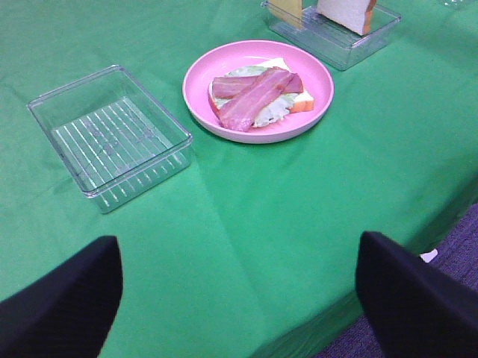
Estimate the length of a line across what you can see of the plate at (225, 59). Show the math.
Physical size ≈ 20.7 cm
Edge pixels: (183, 92), (333, 92)
Apparent size = 333 - 183 = 150 px
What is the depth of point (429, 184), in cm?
44.1
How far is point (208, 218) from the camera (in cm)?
41.5
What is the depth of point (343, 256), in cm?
38.3
